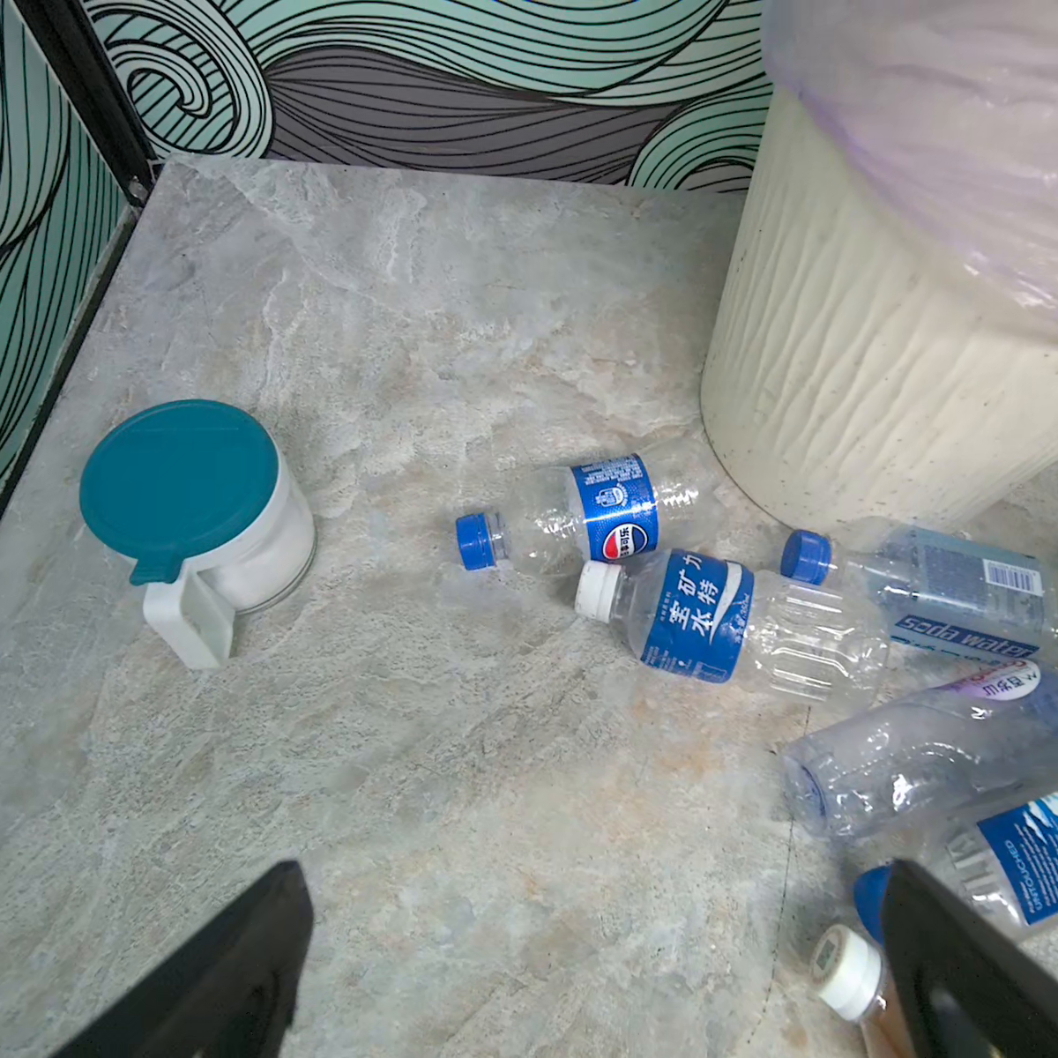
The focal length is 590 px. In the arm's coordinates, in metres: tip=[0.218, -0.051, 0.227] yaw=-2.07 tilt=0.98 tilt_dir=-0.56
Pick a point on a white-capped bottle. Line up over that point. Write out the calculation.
White-capped bottle: pixel (717, 622)
Where the gripper would land: (547, 897)
Offset right in the image ~ 0.080 m
Offset up in the image ~ 0.112 m
Image right, in the arm's axes = (cos(yaw), sin(yaw)) = (cos(-2.07), sin(-2.07)) = (-0.479, -0.878)
Image up, in the arm's axes = (-sin(yaw), cos(yaw)) = (0.878, -0.479)
Move = offset right * image right + offset up * image up = 0.080 * (-0.479, -0.878) + 0.112 * (0.878, -0.479) = (0.060, -0.124) m
Target = tip + move = (0.218, -0.051) + (0.060, -0.124) = (0.278, -0.175) m
Distance to move = sqrt(0.060**2 + (-0.124)**2) = 0.138 m
Lined up to begin with (within 0.02 m)? 0.138 >= 0.02, so no
